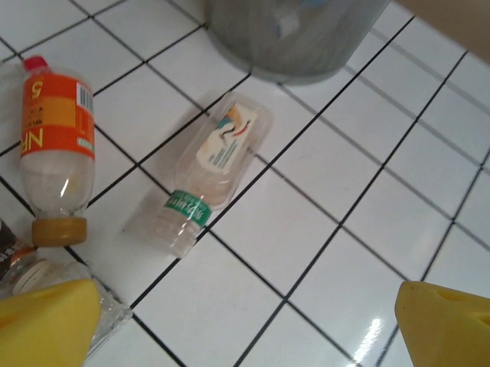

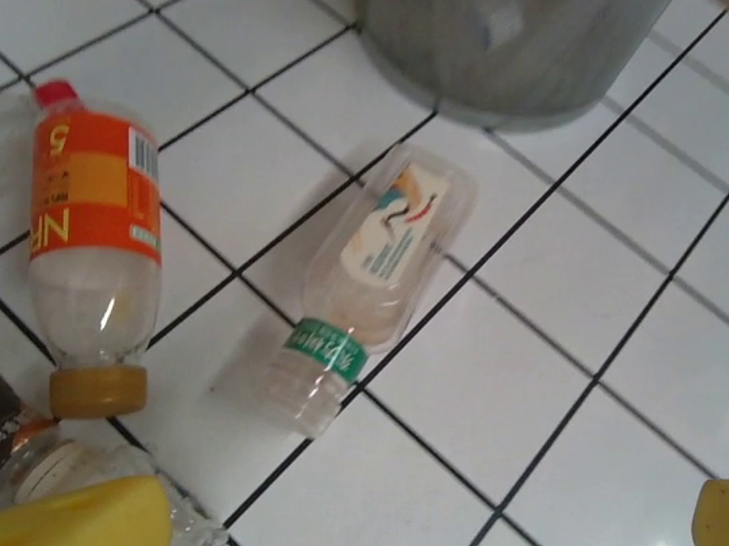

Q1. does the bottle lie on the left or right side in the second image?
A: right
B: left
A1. B

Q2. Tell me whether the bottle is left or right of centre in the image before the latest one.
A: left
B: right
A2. A

